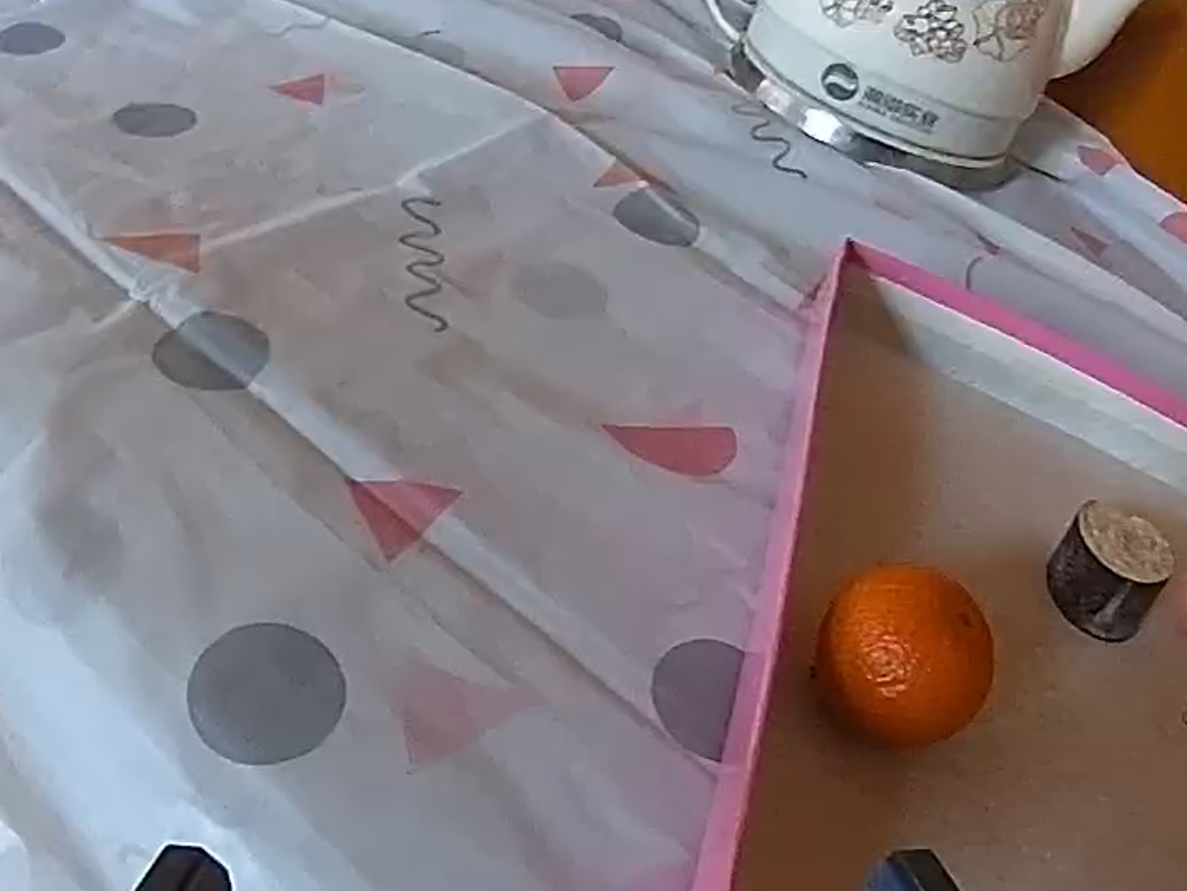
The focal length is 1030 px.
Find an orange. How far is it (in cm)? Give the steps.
Pixel: (901, 652)
Endpoints: (904, 563), (904, 747)
Span in the image = 747 - 563 = 184 px
Physical span ~ 3.8 cm
Distance from the camera = focal length * physical span / span in the image = 1030 * 3.8 / 184 = 21.3 cm
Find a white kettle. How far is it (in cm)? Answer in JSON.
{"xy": [919, 0], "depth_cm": 37.5}
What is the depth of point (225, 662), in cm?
19.7
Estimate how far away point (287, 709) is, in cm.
19.4
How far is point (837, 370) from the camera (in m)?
0.30
